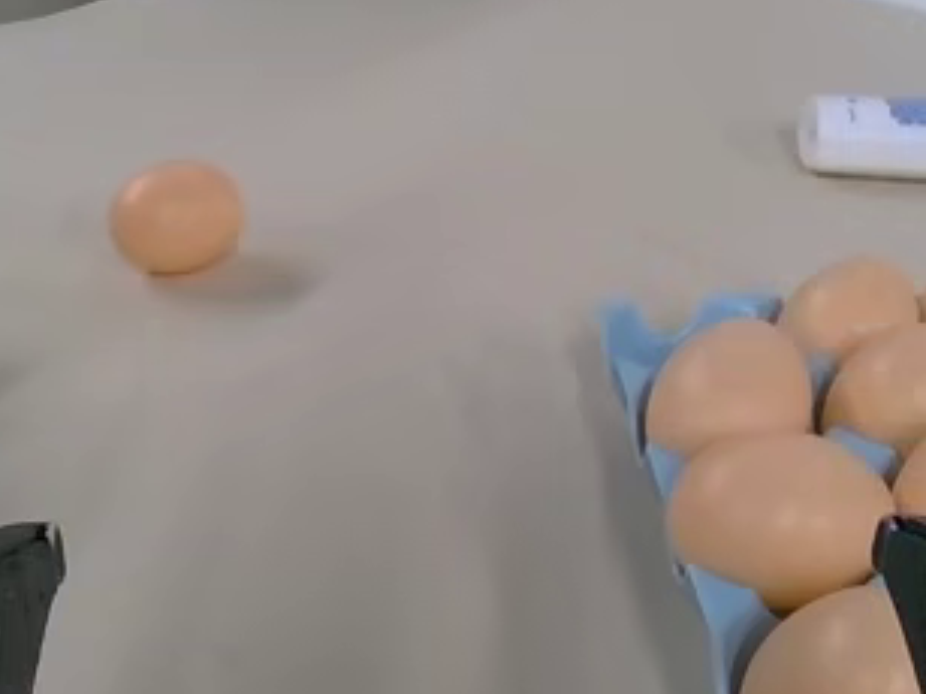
**Ignore everything else; how wide is the loose egg? I need it in inches. Number only.**
1.9

